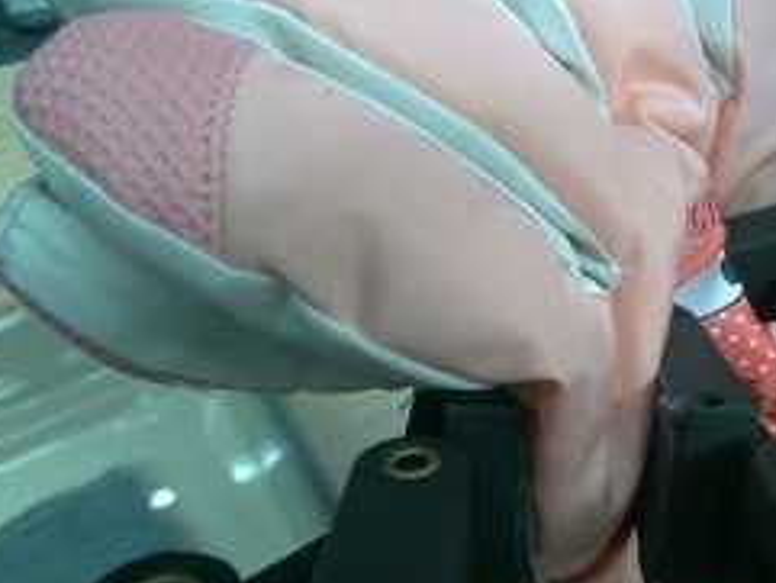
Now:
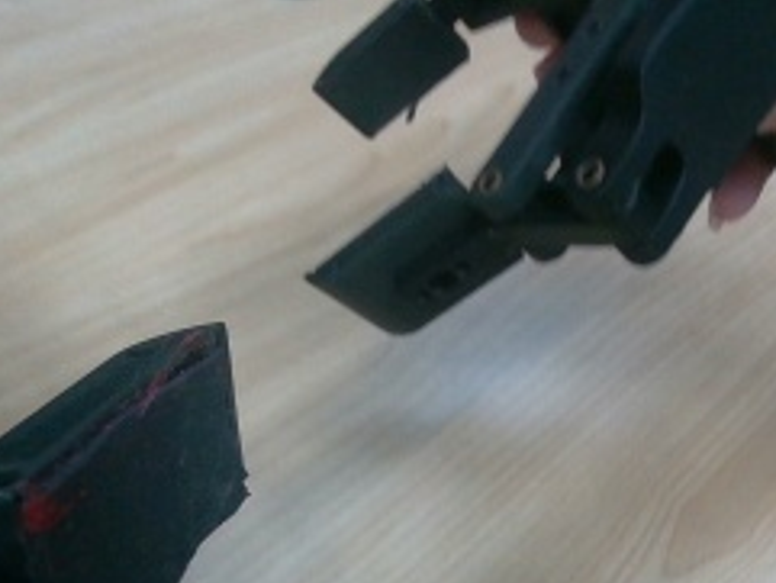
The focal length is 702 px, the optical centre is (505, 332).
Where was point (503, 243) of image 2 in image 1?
moved
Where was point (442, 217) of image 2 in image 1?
moved
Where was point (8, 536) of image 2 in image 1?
on the gripper
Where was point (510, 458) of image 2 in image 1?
out of view
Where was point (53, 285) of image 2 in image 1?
hidden
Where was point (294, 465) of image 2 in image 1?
hidden
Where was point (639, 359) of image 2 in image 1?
out of view
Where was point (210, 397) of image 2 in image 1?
on the gripper
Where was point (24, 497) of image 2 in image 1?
on the gripper
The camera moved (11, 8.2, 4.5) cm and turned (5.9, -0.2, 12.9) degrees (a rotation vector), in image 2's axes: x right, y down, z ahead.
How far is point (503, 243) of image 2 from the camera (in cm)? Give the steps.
Match in image 1: it moved, so can't triangulate
Depth ≈ 13.3 cm
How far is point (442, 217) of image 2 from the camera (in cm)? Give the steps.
Match in image 1: it moved, so can't triangulate
Depth ≈ 13.1 cm
